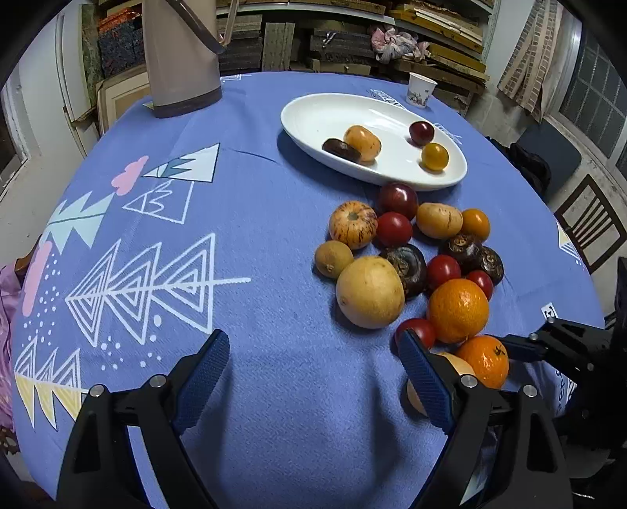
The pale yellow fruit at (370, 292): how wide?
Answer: ~4.0 cm
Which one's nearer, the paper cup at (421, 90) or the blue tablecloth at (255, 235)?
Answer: the blue tablecloth
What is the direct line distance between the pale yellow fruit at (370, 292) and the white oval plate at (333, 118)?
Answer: ~31.3 cm
